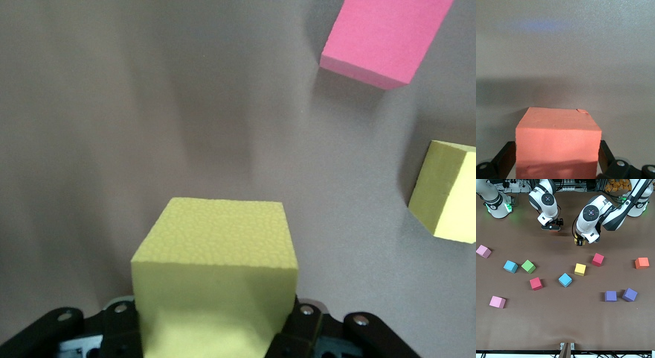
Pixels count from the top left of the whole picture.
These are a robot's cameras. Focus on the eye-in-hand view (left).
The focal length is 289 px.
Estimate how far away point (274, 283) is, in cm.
10.5
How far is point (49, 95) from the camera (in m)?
0.31
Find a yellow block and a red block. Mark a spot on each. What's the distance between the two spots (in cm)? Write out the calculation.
Yellow block: pixel (215, 272), depth ≈ 10.4 cm
Red block: pixel (382, 40), depth ≈ 17.9 cm
Offset across the image ≈ 15.5 cm
Depth offset = 17.9 − 10.4 = 7.5 cm
Straight-line distance = √(offset across the image² + depth offset²) = √(15.5² + 7.5²) = 17.2 cm
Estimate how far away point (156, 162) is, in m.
0.30
